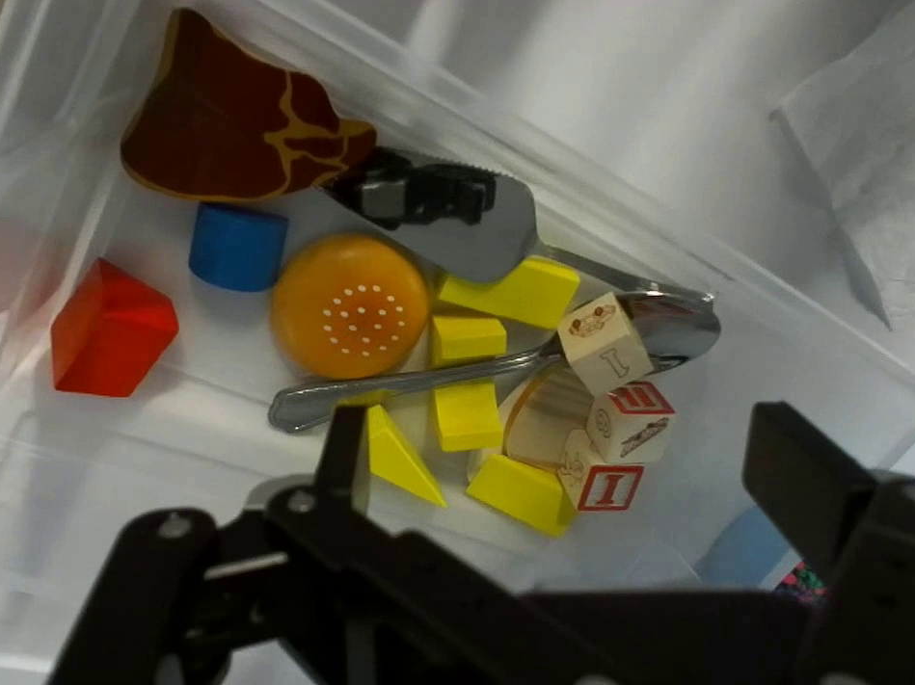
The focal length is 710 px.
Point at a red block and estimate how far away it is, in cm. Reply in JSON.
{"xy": [113, 329], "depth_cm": 27.2}
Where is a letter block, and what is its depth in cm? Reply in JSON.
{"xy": [605, 349], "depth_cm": 32.1}
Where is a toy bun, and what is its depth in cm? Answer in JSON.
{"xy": [349, 309], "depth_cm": 30.6}
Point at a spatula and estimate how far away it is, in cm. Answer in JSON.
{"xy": [484, 227], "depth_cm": 30.2}
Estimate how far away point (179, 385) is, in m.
0.327
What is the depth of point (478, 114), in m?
0.297
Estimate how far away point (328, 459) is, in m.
0.131
